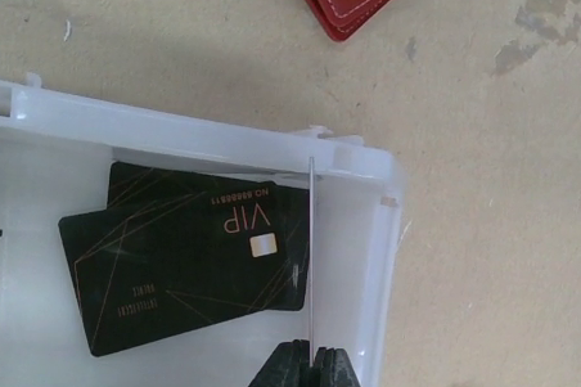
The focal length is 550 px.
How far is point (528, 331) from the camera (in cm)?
32.9
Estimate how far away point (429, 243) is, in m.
0.283
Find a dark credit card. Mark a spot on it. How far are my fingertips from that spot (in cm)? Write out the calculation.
Where the fingertips would meet: pixel (314, 356), depth: about 14.8 cm
Dark credit card: pixel (178, 257), depth: about 21.4 cm
Forward = object depth - fingertip depth = 21.4 - 14.8 = 6.6 cm
Right of the fingertips: about -5.6 cm
Down from the fingertips: about -2.7 cm
Total distance = sqrt(forward^2 + right^2 + down^2) = sqrt(6.6^2 + (-5.6)^2 + (-2.7)^2) = 9.1 cm
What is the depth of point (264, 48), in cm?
22.6
